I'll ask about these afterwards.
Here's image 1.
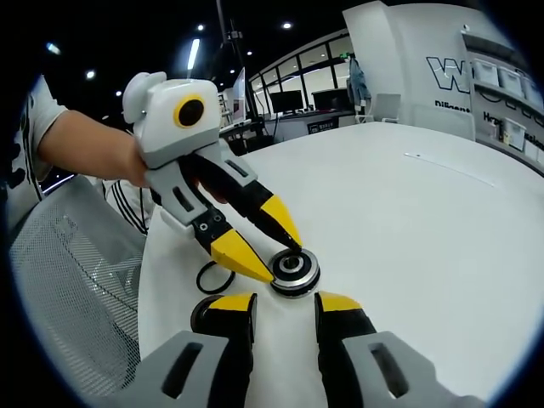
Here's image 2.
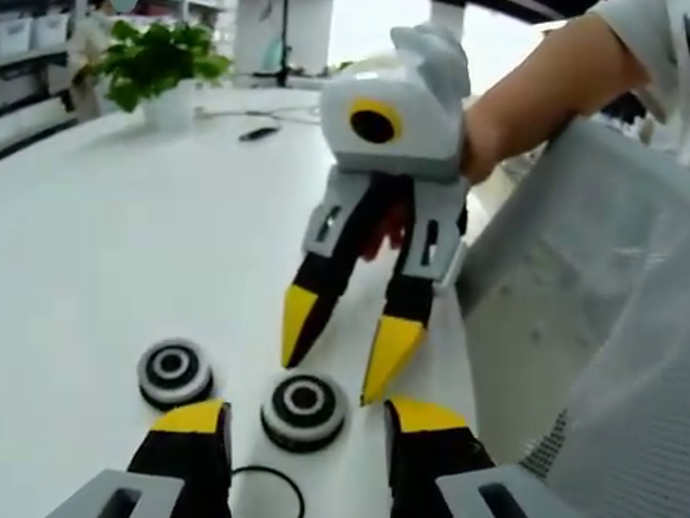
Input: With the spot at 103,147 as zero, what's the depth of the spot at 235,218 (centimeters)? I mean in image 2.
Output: -21.7 cm
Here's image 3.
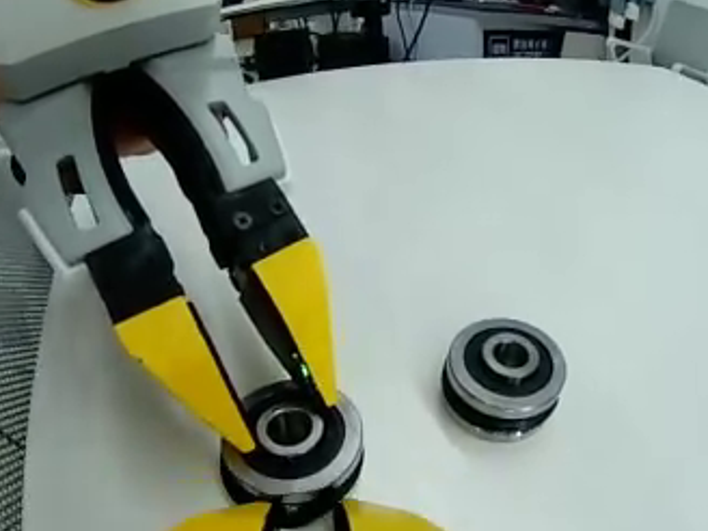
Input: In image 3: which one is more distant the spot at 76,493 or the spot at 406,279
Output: the spot at 406,279
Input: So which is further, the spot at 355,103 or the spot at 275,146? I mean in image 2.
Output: the spot at 275,146
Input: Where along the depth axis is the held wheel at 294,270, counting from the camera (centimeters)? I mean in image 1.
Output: 13.0 cm
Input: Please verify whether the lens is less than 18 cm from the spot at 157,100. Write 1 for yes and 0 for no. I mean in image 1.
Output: 1
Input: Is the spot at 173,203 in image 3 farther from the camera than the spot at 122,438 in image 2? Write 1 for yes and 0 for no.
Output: 1
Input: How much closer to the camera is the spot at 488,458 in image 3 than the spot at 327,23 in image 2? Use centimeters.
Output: 378.4 cm
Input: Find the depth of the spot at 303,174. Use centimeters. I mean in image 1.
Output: 34.3 cm
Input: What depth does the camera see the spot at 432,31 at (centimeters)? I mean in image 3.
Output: 209.0 cm
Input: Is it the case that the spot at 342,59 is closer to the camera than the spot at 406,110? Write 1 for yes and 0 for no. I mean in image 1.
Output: 0
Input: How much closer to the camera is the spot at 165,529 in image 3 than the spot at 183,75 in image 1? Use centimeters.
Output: 264.8 cm
